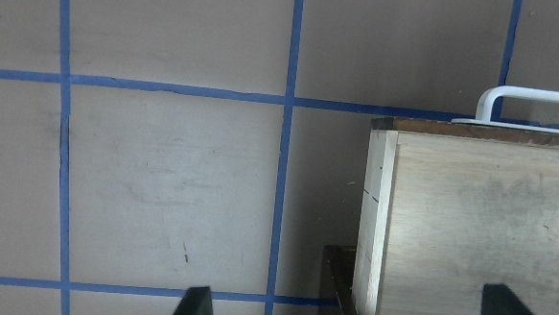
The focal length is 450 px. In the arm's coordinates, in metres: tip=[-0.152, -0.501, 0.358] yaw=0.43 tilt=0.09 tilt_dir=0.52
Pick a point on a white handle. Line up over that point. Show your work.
White handle: pixel (505, 90)
Spot straight below the gripper: (303, 152)
Gap right in the image ≈ 0.156 m
Gap up in the image ≈ 0.066 m
Image right, in the arm's axes = (cos(yaw), sin(yaw)) = (cos(0.43), sin(0.43)) = (0.909, 0.417)
Image up, in the arm's axes = (-sin(yaw), cos(yaw)) = (-0.417, 0.909)
Move = gap right · image right + gap up · image up = 0.156 · (0.909, 0.417) + 0.066 · (-0.417, 0.909) = (0.114, 0.125) m
Goal = tip + move = (-0.152, -0.501) + (0.114, 0.125) = (-0.038, -0.376) m
Length of the move = √(0.114² + 0.125²) = 0.169 m
Lined up before the move (within 0.02 m)? 0.169 ≥ 0.02, so no
